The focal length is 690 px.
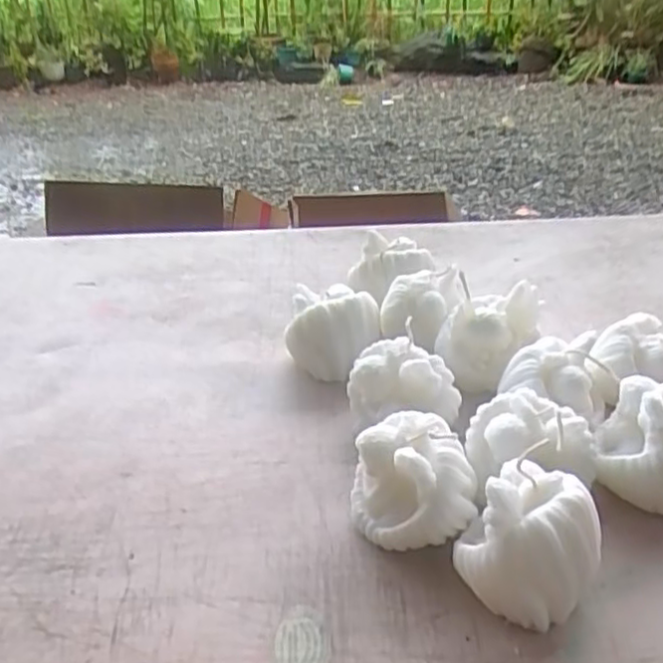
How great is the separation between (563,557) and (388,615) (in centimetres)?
8.7

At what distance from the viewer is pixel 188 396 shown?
488 mm

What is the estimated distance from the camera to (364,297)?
49.5cm

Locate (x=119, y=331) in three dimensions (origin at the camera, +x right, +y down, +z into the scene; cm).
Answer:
(-17.3, 0.0, 56.4)

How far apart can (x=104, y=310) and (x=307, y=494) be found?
0.29 metres

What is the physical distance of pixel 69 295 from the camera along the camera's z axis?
629mm

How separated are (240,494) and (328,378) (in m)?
0.12

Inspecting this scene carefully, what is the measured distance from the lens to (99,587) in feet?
1.15

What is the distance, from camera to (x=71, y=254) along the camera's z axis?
723mm

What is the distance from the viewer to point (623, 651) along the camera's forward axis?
0.32 m

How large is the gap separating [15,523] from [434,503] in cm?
23.3

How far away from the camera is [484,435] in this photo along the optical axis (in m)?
0.37

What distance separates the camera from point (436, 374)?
406 millimetres

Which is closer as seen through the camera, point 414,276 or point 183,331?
point 414,276

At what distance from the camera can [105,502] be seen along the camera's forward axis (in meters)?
0.40

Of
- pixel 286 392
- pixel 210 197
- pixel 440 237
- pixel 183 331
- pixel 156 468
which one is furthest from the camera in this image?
pixel 210 197

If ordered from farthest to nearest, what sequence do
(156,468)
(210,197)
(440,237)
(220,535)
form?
(210,197) → (440,237) → (156,468) → (220,535)

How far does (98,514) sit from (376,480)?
0.528 ft

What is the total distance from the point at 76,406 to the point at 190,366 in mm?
86

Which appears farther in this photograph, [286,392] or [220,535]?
[286,392]

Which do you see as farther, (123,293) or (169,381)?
(123,293)

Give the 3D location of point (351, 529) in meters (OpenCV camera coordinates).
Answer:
(0.011, 0.107, 0.373)

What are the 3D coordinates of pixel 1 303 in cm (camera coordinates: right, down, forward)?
(-29.7, -2.5, 62.1)
